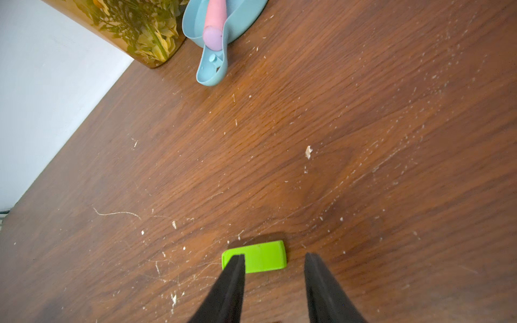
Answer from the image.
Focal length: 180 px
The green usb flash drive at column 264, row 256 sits 50 millimeters from the gripper's fingertips.
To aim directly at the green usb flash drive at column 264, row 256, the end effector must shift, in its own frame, down.
